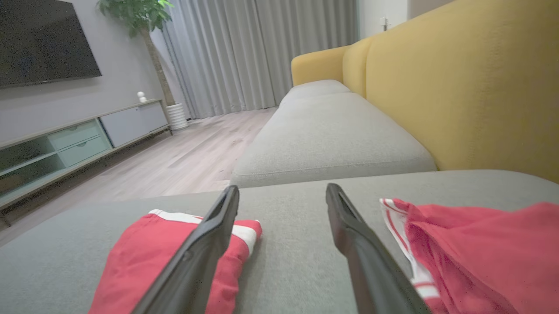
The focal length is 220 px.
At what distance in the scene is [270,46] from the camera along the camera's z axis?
10.381 feet

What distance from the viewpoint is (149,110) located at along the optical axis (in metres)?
2.533

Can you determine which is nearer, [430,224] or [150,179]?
[430,224]

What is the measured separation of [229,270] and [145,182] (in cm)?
165.4

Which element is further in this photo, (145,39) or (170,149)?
(145,39)

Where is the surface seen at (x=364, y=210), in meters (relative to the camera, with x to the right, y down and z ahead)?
(0.120, 0.051, 0.304)

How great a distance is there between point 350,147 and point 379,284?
0.571 meters

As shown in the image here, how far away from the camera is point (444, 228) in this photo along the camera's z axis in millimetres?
203

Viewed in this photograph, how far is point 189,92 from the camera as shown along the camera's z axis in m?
3.653

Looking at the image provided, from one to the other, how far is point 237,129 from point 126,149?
1.428m

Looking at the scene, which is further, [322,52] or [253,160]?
[322,52]

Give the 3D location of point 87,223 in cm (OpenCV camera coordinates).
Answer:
(-38.0, 9.7, 41.4)

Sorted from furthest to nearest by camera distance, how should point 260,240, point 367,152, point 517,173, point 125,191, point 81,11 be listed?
point 81,11
point 125,191
point 367,152
point 517,173
point 260,240

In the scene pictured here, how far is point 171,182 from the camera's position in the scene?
1.481 meters

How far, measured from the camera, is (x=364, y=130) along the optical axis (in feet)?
2.248

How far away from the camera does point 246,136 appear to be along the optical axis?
2203 mm

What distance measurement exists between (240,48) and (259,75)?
46.7 cm

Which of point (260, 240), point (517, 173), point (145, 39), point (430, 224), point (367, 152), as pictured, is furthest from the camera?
point (145, 39)

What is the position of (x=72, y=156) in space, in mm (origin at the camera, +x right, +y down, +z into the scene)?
(-1706, -150, 1719)

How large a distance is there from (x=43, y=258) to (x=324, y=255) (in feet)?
1.462

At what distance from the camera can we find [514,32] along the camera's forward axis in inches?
13.55

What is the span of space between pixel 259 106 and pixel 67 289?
356.4 centimetres

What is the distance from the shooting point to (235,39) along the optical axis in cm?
318.6
